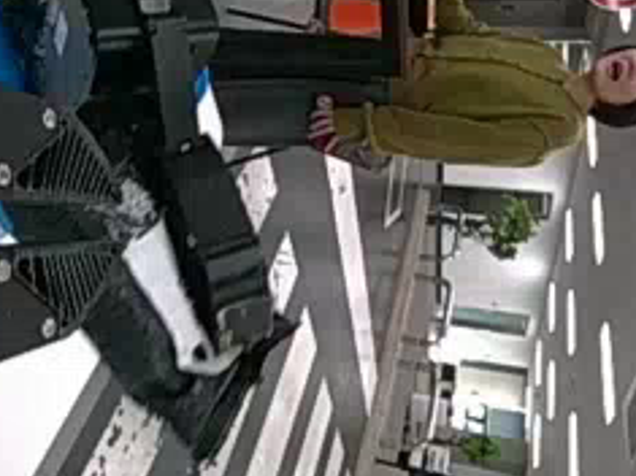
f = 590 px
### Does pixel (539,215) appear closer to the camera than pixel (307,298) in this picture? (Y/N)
N

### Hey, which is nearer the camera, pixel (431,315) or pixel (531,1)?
Pixel (531,1)

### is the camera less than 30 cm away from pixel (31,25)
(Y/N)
N

